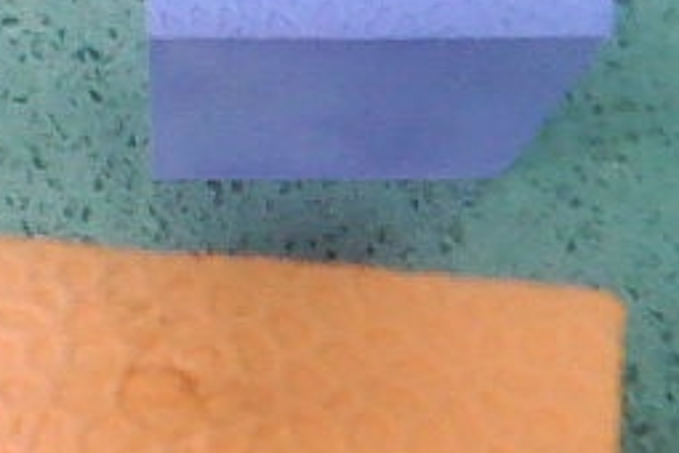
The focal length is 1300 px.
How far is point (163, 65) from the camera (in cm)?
17.6
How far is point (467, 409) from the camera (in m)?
0.10
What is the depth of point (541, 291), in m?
0.11
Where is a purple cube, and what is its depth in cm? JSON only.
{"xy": [379, 9], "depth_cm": 16.8}
